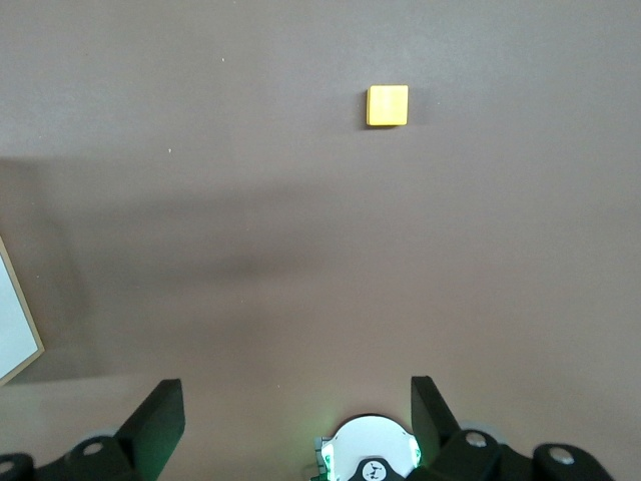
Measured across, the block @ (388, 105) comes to 5.6cm.
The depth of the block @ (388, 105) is 51.5cm.
